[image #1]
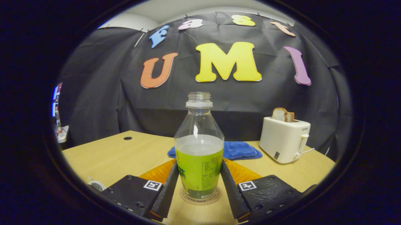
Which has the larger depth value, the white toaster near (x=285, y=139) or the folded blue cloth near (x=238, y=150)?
The folded blue cloth

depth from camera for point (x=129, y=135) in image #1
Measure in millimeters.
Approx. 543 mm

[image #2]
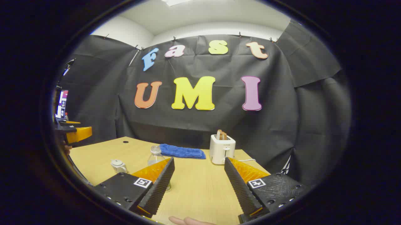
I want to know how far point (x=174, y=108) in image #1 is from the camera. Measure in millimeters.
Approx. 583 mm

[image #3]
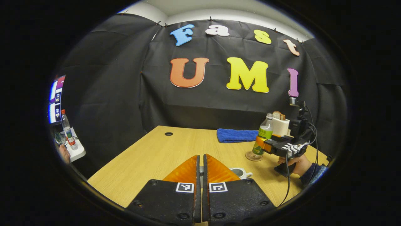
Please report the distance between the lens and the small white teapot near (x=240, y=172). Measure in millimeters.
Approx. 225 mm

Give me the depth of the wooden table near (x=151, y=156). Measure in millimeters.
Approx. 341 mm

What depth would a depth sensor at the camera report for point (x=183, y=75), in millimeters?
Approx. 716 mm

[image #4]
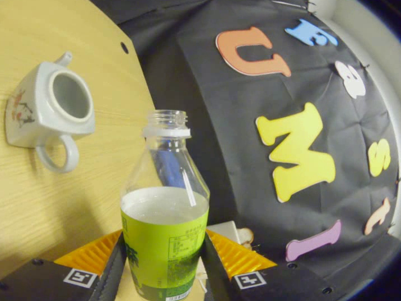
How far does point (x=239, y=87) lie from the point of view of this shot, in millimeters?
Approx. 671 mm

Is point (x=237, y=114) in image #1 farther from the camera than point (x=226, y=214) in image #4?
No

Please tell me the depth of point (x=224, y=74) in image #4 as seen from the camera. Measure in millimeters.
Approx. 674 mm

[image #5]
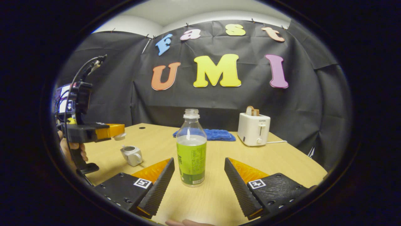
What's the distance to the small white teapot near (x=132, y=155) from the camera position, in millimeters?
Approx. 223 mm

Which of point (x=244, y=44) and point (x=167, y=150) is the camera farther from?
Point (x=244, y=44)

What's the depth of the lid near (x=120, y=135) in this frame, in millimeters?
Approx. 191 mm

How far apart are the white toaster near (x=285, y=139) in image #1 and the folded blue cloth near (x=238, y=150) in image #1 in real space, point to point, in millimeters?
Approx. 193 mm

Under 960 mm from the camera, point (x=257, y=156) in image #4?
Yes

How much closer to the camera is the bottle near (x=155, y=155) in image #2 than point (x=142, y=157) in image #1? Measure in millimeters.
73 mm

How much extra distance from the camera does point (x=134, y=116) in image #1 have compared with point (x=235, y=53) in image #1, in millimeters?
Approx. 263 mm

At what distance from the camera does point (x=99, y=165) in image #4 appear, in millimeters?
Approx. 228 mm

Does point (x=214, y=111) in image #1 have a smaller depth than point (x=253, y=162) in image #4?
Yes

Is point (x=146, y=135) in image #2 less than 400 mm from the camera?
No

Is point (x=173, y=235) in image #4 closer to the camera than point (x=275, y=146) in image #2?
Yes

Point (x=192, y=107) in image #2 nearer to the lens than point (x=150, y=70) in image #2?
Yes

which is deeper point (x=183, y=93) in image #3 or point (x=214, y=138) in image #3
Point (x=183, y=93) in image #3

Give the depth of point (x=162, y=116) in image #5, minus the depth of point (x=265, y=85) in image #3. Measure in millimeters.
265 mm

